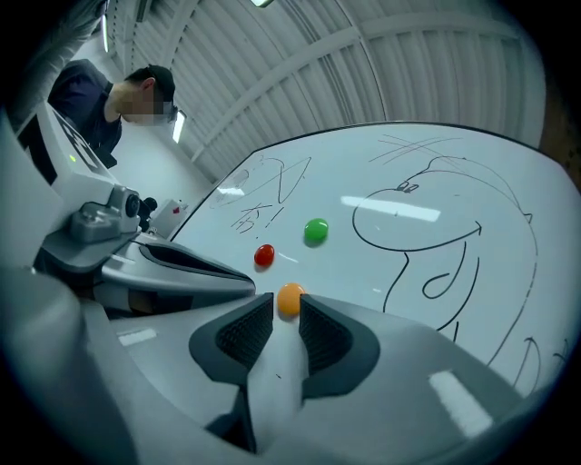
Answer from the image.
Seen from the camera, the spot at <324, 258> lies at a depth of 13.9 centimeters.
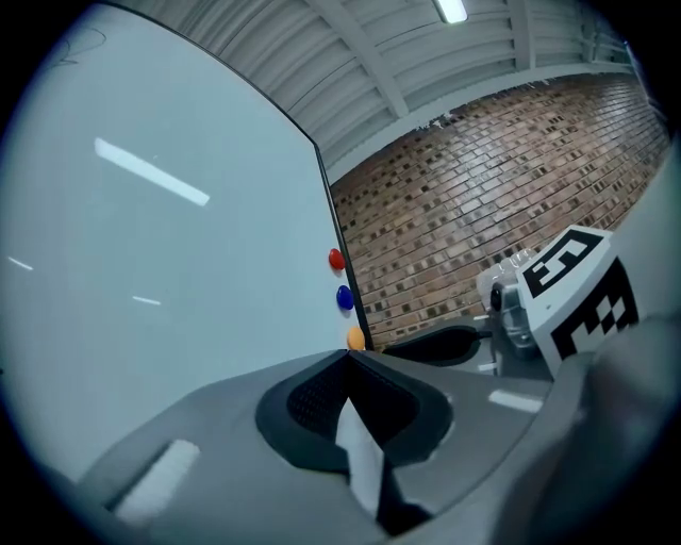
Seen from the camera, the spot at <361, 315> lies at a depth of 21.0 centimeters.
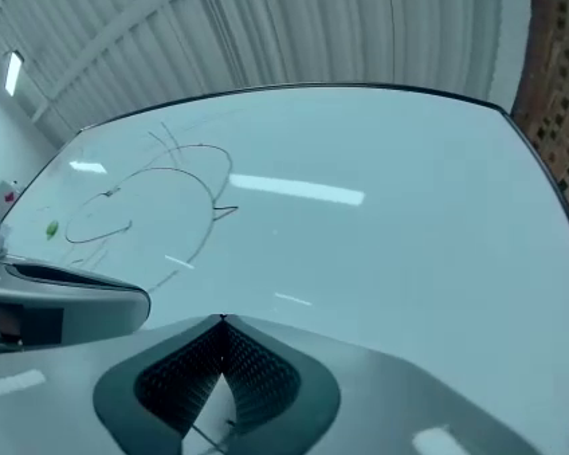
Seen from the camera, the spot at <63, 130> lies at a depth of 192.5 centimeters.
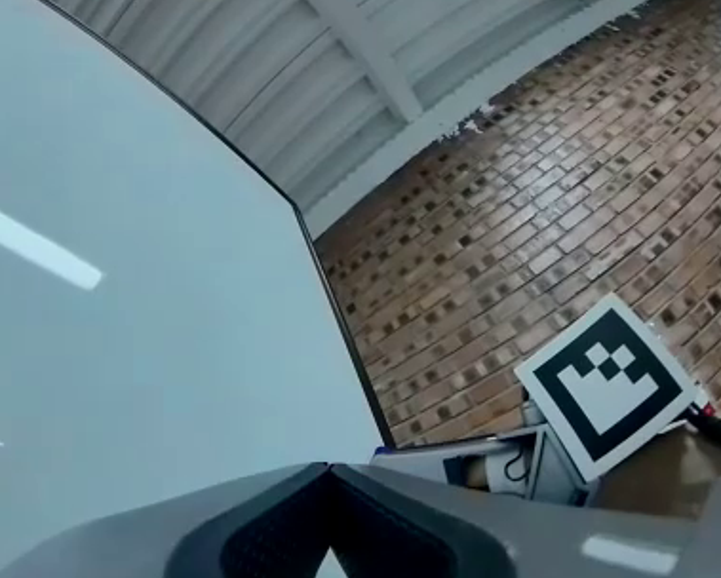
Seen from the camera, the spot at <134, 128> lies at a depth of 17.7 centimeters.
